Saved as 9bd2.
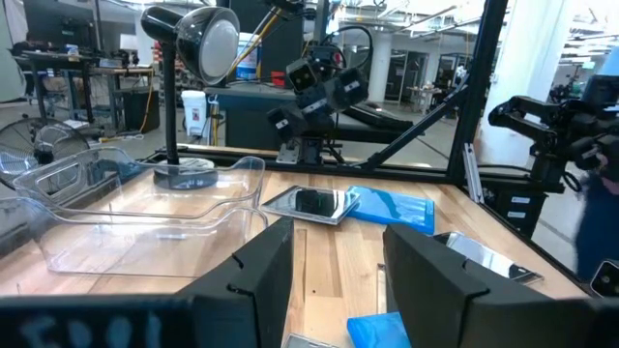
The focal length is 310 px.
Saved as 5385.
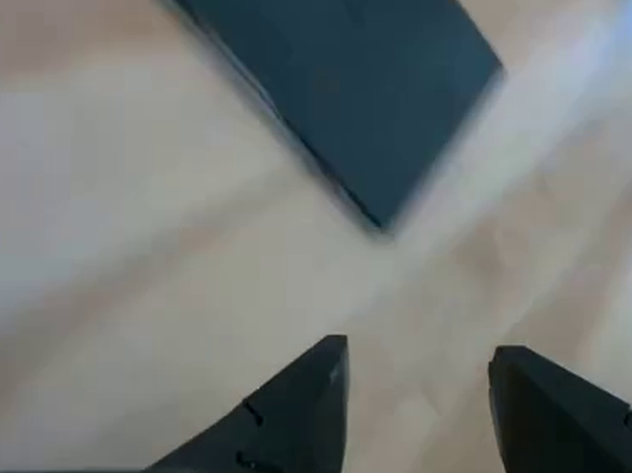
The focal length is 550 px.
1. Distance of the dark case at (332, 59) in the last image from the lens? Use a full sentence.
The dark case at (332, 59) in the last image has a depth from the camera of 20 centimeters.
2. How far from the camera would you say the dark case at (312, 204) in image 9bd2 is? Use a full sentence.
The distance between the camera and the dark case at (312, 204) in image 9bd2 comes out to 49 centimeters.
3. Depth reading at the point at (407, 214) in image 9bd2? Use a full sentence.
The distance from the camera to the point at (407, 214) in image 9bd2 is 48 centimeters.
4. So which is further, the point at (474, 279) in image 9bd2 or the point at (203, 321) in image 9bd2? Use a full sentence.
In terms of distance to the camera, between the point at (474, 279) in image 9bd2 and the point at (203, 321) in image 9bd2 the larger belongs to the point at (474, 279) in image 9bd2.
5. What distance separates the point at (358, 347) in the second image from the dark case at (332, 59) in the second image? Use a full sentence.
The distance separating the point at (358, 347) in the second image and the dark case at (332, 59) in the second image is roughly 10 centimeters.
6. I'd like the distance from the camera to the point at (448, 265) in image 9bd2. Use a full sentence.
From where the picture was taken, the point at (448, 265) in image 9bd2 is about 7 centimeters away.
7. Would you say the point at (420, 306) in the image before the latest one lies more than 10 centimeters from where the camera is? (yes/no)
No
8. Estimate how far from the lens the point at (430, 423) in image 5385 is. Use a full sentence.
In camera coordinates, the point at (430, 423) in image 5385 has a depth of 18 centimeters.
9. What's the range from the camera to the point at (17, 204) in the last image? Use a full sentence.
In camera coordinates, the point at (17, 204) in the last image has a depth of 13 centimeters.
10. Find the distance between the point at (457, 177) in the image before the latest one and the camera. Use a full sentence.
The point at (457, 177) in the image before the latest one sits 66 centimeters from the camera.
